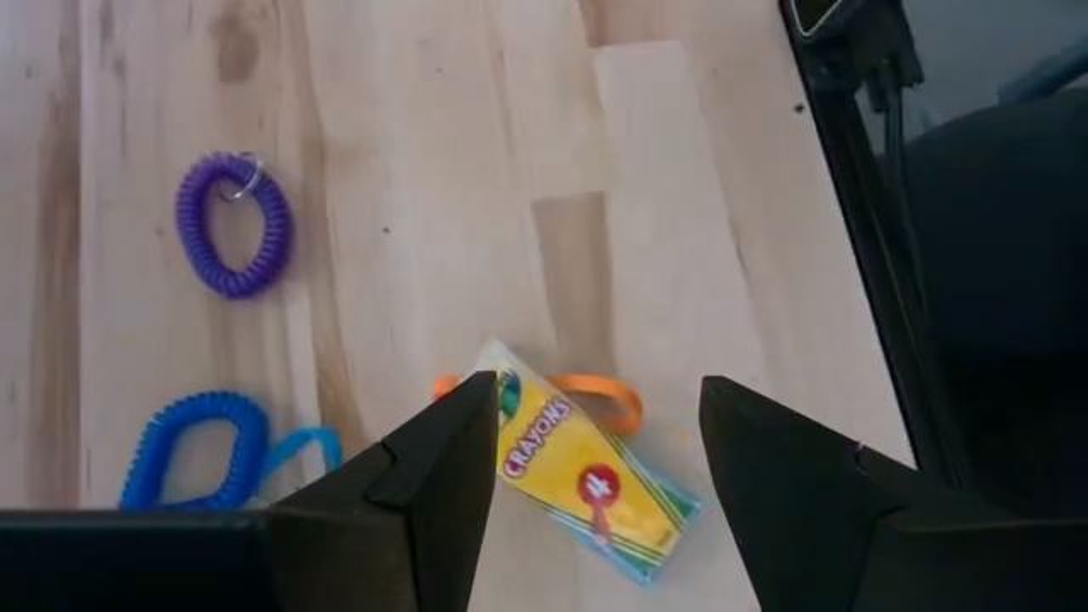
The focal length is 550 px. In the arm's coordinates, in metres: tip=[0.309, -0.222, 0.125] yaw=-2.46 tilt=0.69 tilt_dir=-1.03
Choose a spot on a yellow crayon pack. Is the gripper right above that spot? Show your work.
Yellow crayon pack: at (568, 464)
Spot straight below the gripper: (547, 448)
Offset right in the image ≈ 0.008 m
Offset up in the image ≈ -0.006 m
Image right, in the arm's axes = (cos(yaw), sin(yaw)) = (cos(-2.46), sin(-2.46)) = (-0.777, -0.630)
Image up, in the arm's axes = (-sin(yaw), cos(yaw)) = (0.630, -0.777)
Move = offset right × image right + offset up × image up = 0.008 × (-0.777, -0.630) + (-0.006) × (0.630, -0.777) = (-0.010, 0.000) m
New position = tip + move = (0.309, -0.222) + (-0.010, 0.000) = (0.299, -0.222) m
Length of the move = √((-0.010)² + 0.000²) = 0.010 m
Lined up (within 0.02 m)? 0.010 < 0.02, so yes
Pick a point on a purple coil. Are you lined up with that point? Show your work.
Purple coil: at (235, 283)
Spot straight below the gripper: (547, 448)
Offset right in the image ≈ -0.121 m
Offset up in the image ≈ 0.062 m
Image right, in the arm's axes = (cos(yaw), sin(yaw)) = (cos(-2.46), sin(-2.46)) = (-0.777, -0.630)
Image up, in the arm's axes = (-sin(yaw), cos(yaw)) = (0.630, -0.777)
Move = offset right × image right + offset up × image up = -0.121 × (-0.777, -0.630) + 0.062 × (0.630, -0.777) = (0.133, 0.028) m
New position = tip + move = (0.309, -0.222) + (0.133, 0.028) = (0.442, -0.194) m
Length of the move = √(0.133² + 0.028²) = 0.136 m
Lined up (within 0.02 m)? 0.136 ≥ 0.02, so no
